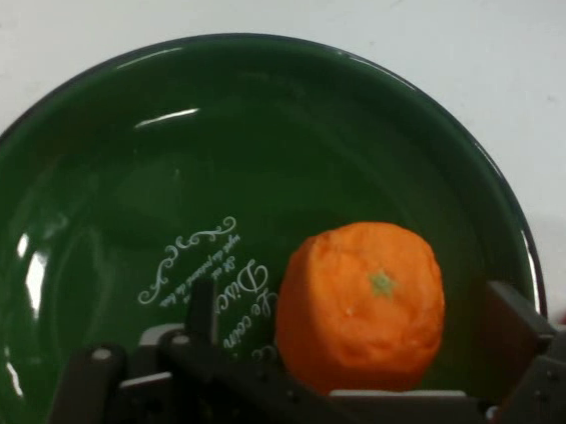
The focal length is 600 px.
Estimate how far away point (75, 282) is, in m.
0.244
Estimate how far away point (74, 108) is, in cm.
25.2
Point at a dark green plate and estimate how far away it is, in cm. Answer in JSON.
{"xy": [176, 148], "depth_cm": 27.0}
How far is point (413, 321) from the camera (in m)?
0.191
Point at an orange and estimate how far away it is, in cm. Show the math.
Pixel: (363, 302)
Edge pixels: (276, 310), (444, 304)
Apparent size = sqrt((444 - 276)**2 + (310 - 304)**2) = 168 px
Real size ~ 5.9 cm
Distance = focal length * real size / apparent size = 600 * 5.9 / 168 = 21.1 cm
